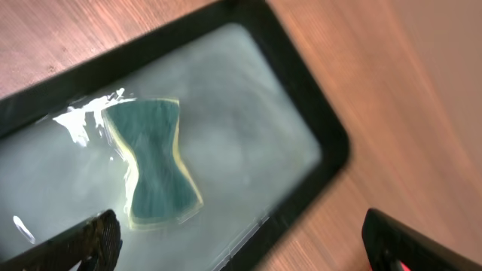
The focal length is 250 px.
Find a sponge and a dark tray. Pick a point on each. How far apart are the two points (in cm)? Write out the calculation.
Sponge: at (164, 199), depth ≈ 16.9 cm
Dark tray: at (46, 97), depth ≈ 15.7 cm
Gap in the image plane ≈ 10.1 cm
Depth gap = 16.9 - 15.7 = 1.2 cm
Straight-line distance = sqrt(gap in the image plane^2 + depth gap^2) = sqrt(10.1^2 + 1.2^2) = 10.2 cm
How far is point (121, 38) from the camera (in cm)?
19.8
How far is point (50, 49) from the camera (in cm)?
17.7
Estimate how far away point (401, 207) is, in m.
0.320
